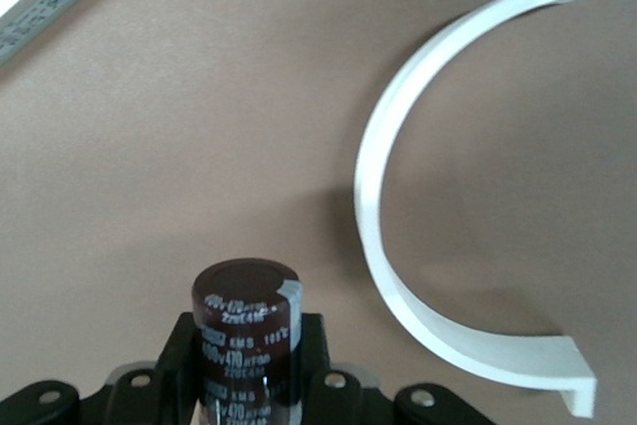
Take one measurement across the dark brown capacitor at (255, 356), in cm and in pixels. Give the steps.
Physical size ~ 2.6 cm
Edges: (202, 356), (298, 356)
Apparent size = 298 - 202 = 96 px
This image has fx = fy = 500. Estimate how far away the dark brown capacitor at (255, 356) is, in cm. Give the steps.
Depth = focal length * physical size / apparent size = 500 * 2.6 / 96 = 13.5 cm
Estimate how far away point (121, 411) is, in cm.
10.4
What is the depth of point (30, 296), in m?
0.242
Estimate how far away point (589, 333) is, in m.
0.229
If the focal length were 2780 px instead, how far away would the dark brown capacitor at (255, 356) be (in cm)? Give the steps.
Depth = focal length * physical size / apparent size = 2780 * 2.6 / 96 = 75.3 cm
